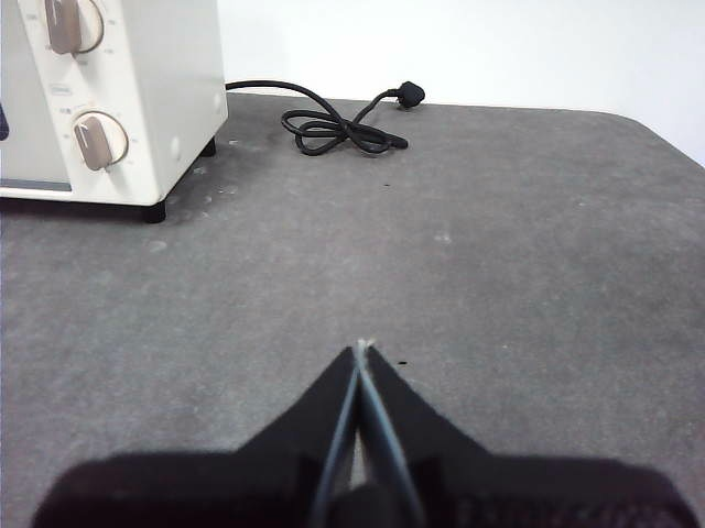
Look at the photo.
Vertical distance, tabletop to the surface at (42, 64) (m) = 0.126
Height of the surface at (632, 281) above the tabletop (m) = 0.000
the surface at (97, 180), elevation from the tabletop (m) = 0.047
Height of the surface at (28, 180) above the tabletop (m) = 0.041
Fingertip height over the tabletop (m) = 0.113
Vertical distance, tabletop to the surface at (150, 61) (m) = 0.124
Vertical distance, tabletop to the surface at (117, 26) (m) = 0.150
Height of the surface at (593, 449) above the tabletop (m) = 0.000
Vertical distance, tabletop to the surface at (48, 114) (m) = 0.093
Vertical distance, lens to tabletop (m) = 0.210
